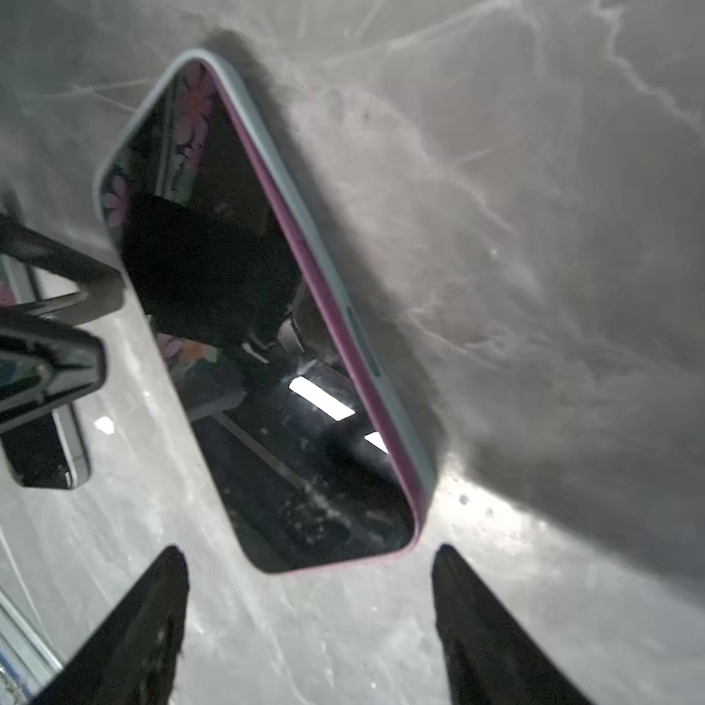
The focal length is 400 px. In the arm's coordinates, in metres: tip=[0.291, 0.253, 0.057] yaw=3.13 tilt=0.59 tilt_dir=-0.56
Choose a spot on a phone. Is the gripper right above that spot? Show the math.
Phone: pixel (319, 466)
Where the gripper would land: (350, 498)
Gap right in the image ≈ -0.011 m
Gap up in the image ≈ 0.007 m
Image right, in the arm's axes = (cos(yaw), sin(yaw)) = (cos(3.13), sin(3.13)) = (-1.000, 0.012)
Image up, in the arm's axes = (-sin(yaw), cos(yaw)) = (-0.012, -1.000)
Move = gap right · image right + gap up · image up = -0.011 · (-1.000, 0.012) + 0.007 · (-0.012, -1.000) = (0.011, -0.007) m
New position = tip + move = (0.291, 0.253) + (0.011, -0.007) = (0.302, 0.246) m
Distance to move = √(0.011² + (-0.007)²) = 0.013 m
Lined up (within 0.02 m)? 0.013 < 0.02, so yes
